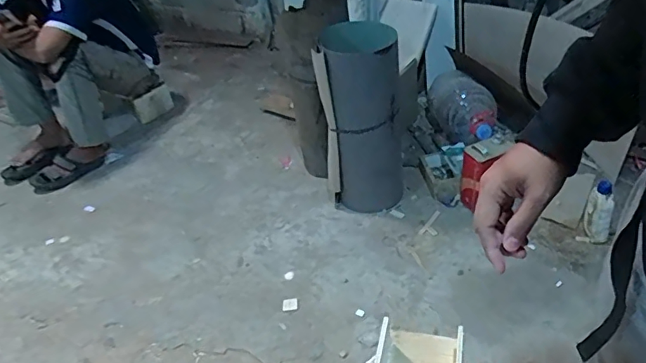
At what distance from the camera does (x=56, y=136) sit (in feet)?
8.741

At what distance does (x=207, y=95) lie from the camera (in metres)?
2.772

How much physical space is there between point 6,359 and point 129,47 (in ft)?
4.434

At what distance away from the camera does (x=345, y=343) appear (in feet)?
4.662

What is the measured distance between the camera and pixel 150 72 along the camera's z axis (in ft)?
8.324

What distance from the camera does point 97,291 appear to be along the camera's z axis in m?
1.758

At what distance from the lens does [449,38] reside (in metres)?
2.150

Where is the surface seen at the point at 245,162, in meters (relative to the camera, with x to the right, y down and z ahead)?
(-0.329, -0.082, 2.252)

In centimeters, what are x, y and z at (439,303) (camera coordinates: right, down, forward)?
(36.5, 38.1, 147.4)

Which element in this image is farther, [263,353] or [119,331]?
[119,331]

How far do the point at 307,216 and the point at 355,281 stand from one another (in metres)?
0.381

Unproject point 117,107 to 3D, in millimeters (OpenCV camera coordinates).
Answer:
(-944, -346, 2497)

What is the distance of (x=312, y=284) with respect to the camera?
1607 mm

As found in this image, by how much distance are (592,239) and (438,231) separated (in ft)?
1.745

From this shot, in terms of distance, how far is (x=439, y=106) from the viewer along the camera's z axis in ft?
6.487

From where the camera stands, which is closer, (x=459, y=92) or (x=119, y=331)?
(x=119, y=331)

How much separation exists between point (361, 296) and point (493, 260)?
113.6cm

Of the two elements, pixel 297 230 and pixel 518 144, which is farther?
pixel 297 230

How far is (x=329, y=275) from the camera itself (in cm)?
162.6

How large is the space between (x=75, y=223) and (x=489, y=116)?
1667 mm

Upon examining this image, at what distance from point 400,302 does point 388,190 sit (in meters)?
0.534

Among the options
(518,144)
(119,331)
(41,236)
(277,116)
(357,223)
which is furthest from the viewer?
(277,116)

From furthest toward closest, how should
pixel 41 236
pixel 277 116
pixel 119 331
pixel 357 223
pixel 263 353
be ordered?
pixel 277 116 → pixel 41 236 → pixel 357 223 → pixel 119 331 → pixel 263 353
